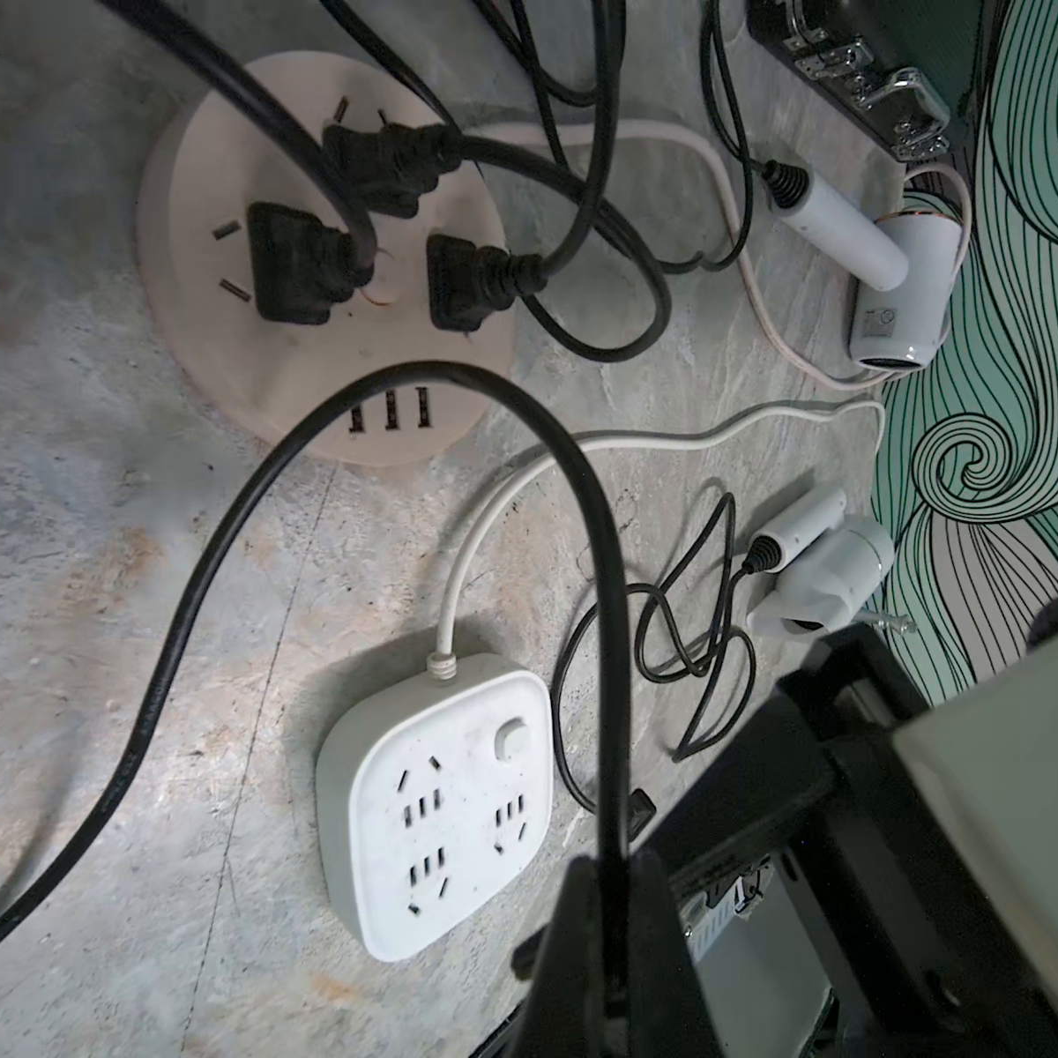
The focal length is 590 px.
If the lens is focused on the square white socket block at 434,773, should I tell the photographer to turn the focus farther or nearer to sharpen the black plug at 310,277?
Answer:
nearer
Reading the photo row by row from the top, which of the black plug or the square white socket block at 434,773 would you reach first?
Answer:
the black plug
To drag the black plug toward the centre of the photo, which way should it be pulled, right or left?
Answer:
right
